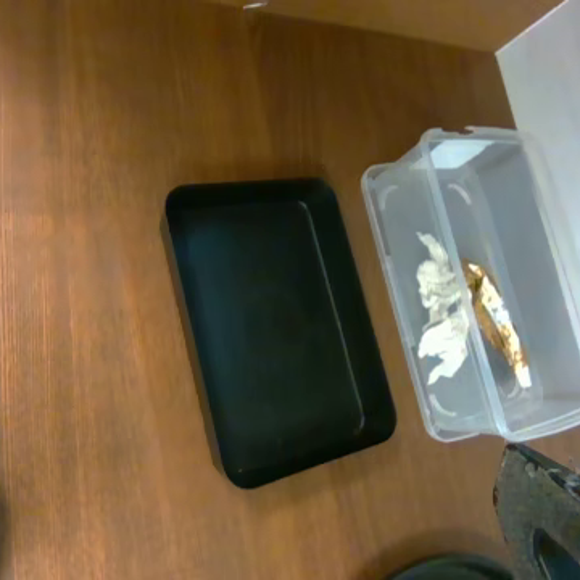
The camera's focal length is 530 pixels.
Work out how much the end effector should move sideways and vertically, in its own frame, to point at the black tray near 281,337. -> 3.2 cm to the right / 20.1 cm down
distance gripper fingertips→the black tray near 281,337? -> ~43.2 cm
